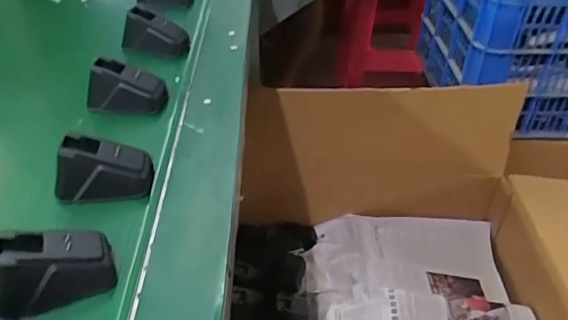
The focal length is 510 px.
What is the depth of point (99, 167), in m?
0.36
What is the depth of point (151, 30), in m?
0.55
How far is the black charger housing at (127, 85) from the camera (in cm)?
47.4
